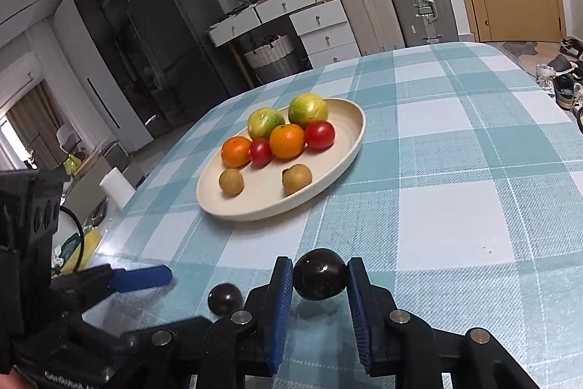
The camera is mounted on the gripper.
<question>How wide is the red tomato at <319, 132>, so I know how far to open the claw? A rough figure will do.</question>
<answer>about 3 centimetres</answer>
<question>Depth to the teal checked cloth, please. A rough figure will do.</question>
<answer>about 15 centimetres</answer>
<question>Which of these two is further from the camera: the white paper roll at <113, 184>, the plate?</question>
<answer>the white paper roll</answer>
